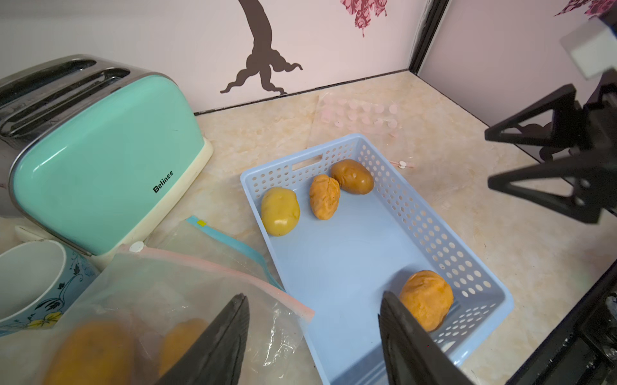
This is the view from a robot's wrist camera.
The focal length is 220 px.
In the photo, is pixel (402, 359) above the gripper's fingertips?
No.

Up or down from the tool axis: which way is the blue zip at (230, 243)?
It's down in the gripper's frame.

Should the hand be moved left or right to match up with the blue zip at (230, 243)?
The answer is left.

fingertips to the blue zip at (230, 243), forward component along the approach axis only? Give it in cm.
Roughly 21.6 cm ahead of the tips.

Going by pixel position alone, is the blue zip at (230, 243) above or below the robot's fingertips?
In the 2D image, the blue zip at (230, 243) is above the robot's fingertips.

